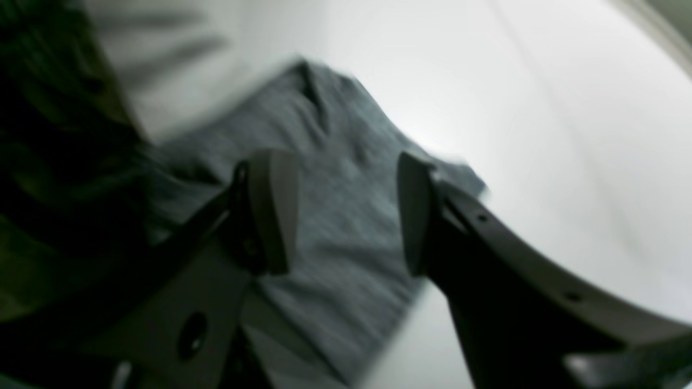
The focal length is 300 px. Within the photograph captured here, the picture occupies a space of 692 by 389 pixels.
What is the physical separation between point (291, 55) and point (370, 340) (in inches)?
10.68

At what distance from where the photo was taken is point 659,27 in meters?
0.403

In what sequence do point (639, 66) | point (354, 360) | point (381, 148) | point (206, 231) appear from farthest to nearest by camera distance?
point (639, 66)
point (381, 148)
point (354, 360)
point (206, 231)

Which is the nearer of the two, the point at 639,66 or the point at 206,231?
the point at 206,231

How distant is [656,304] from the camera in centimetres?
22.7

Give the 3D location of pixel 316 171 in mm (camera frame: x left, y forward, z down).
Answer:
(26, 236, -19)

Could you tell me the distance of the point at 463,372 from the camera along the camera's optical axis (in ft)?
0.631

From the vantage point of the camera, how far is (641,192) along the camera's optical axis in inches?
10.84

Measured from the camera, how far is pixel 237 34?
308 mm

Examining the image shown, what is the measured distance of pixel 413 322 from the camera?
203 mm

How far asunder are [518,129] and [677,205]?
16.1cm

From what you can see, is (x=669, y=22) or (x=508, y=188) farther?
(x=669, y=22)

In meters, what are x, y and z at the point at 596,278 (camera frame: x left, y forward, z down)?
(-0.195, 0.232, 0.066)

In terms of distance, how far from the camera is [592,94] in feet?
1.073

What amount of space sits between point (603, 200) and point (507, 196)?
9.3 centimetres

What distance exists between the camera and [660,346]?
41 millimetres

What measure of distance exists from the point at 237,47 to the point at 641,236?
41.5 centimetres

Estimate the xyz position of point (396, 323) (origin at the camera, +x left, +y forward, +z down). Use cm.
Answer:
(-3.2, 20.1, 8.7)

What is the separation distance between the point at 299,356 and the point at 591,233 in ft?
0.837

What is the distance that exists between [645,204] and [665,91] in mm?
179

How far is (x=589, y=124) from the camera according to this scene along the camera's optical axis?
307mm

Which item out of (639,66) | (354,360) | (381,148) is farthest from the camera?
(639,66)

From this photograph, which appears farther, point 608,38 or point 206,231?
point 608,38
